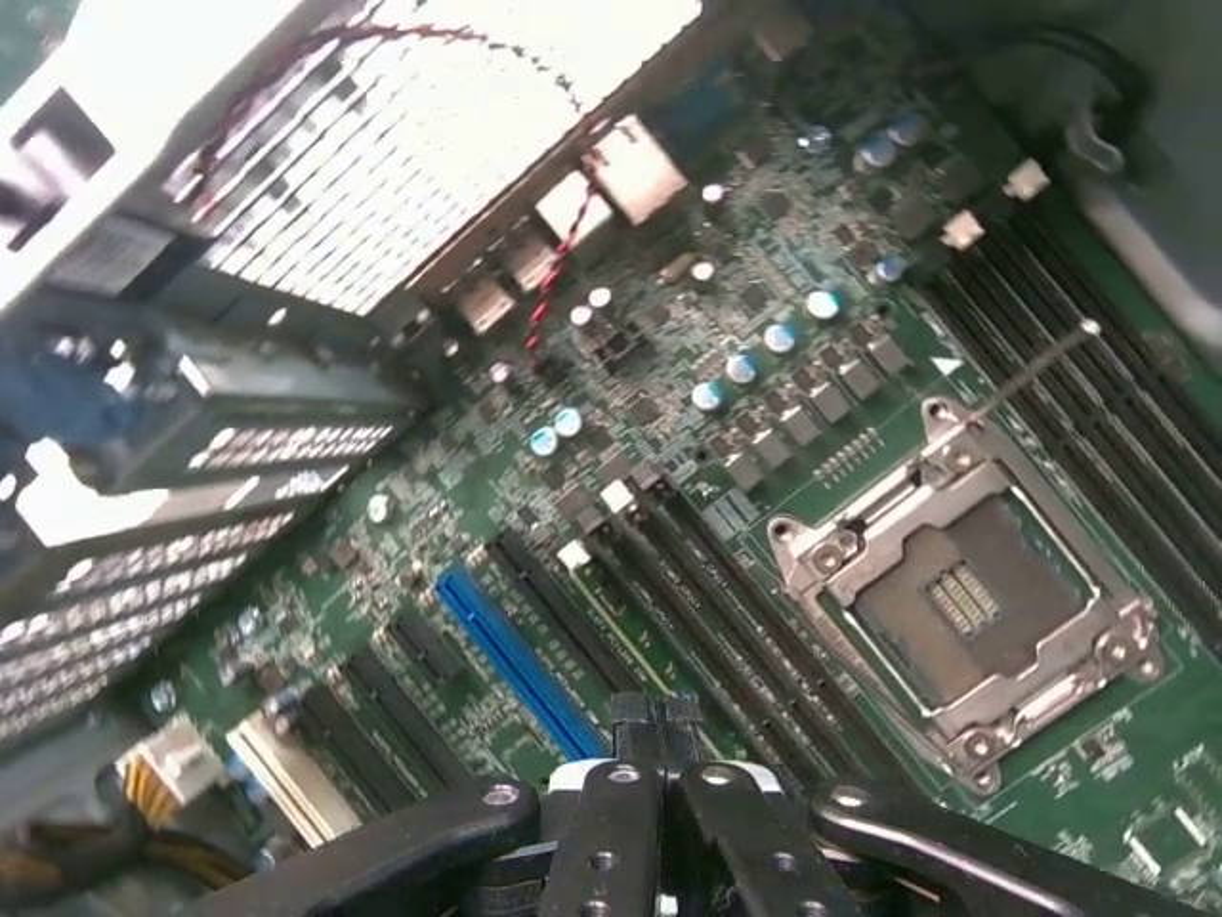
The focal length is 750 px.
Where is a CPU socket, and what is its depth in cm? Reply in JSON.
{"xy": [957, 591], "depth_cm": 21.8}
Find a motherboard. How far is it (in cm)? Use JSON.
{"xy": [846, 457], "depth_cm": 21.9}
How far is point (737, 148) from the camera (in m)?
0.22
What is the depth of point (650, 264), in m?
0.22
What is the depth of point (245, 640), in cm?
24.6
